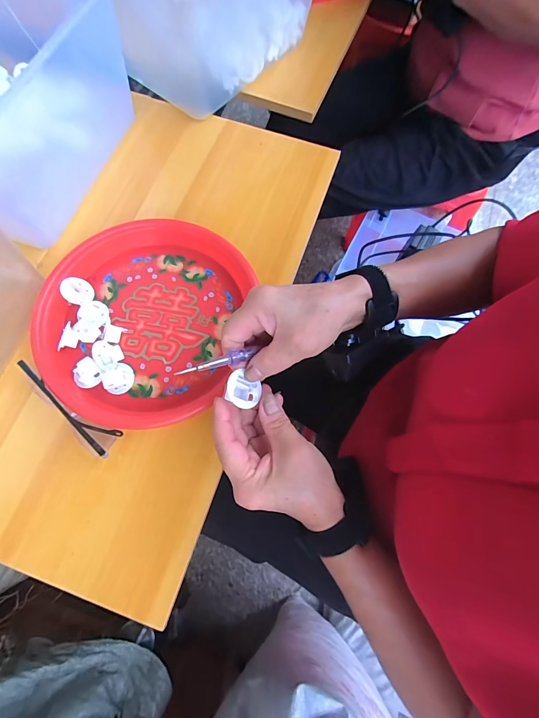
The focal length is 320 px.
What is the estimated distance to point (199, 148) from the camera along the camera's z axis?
48.6 cm

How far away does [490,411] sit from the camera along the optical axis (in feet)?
0.653

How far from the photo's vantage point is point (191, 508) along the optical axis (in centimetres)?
32.0

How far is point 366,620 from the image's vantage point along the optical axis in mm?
255

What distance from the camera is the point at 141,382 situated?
350 millimetres

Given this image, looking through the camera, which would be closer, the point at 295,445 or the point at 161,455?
the point at 295,445

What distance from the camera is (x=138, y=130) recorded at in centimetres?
45.4

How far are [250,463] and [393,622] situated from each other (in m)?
0.159

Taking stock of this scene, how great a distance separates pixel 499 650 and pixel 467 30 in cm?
80.9

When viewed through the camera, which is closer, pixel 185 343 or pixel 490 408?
pixel 490 408

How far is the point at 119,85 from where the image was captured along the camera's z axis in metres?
0.468

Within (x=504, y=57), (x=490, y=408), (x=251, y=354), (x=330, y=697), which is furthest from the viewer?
(x=504, y=57)

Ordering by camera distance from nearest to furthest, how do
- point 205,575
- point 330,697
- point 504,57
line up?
point 330,697 → point 504,57 → point 205,575

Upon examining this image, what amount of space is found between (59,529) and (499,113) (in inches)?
36.45

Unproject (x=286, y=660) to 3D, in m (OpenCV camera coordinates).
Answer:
(0.025, 0.427, 0.459)

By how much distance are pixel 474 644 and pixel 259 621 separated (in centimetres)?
69.5

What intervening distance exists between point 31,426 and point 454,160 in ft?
2.764

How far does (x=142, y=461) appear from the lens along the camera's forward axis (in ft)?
1.095

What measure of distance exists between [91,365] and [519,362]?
0.371 meters

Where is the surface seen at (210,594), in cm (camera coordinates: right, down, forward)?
(-12.8, 51.3, 70.7)

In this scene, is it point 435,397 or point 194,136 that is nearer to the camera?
point 435,397

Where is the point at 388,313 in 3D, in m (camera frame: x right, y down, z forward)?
(0.104, -0.040, 0.284)

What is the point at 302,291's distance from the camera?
9.87 inches
